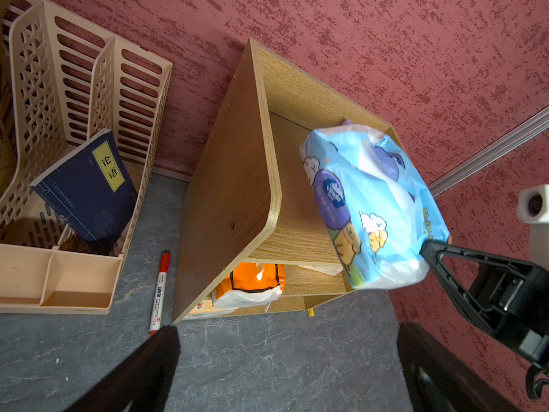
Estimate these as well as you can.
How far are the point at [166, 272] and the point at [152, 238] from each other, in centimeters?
~8.2 cm

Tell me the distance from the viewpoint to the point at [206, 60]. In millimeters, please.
~428 mm

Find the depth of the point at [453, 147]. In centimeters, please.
~66.3 cm

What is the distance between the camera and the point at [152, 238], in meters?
~0.522 m

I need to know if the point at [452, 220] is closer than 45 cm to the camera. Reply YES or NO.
NO

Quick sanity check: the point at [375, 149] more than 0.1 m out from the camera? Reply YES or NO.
YES

